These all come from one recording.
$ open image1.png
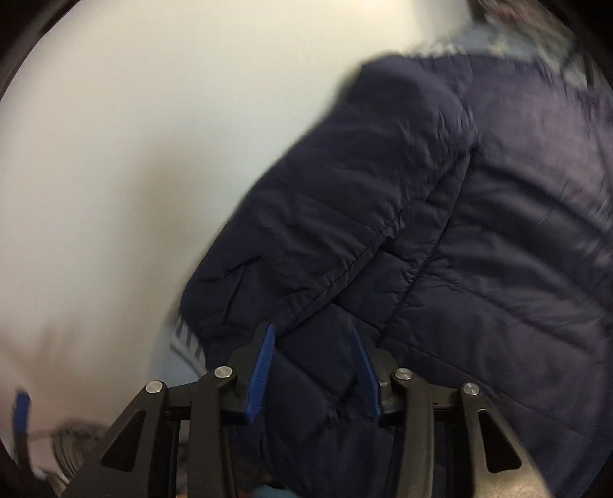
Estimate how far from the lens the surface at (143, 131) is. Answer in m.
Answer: About 0.112 m
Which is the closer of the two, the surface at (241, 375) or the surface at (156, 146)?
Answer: The surface at (241, 375)
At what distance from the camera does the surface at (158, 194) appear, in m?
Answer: About 0.143 m
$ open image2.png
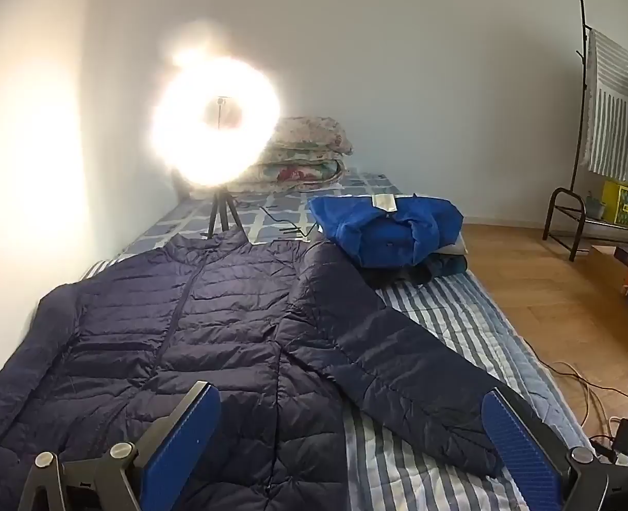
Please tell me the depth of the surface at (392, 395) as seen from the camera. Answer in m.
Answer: About 0.330 m
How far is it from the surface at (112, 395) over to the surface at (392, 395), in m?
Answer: About 0.357 m
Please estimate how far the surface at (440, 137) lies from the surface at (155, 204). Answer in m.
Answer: About 1.553 m
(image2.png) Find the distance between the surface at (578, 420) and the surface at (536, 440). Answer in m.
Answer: About 0.858 m
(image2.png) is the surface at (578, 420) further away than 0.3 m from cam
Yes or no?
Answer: Yes
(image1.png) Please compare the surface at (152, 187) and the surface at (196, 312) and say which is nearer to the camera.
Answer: The surface at (152, 187)
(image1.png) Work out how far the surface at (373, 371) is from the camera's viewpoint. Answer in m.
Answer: About 0.077 m
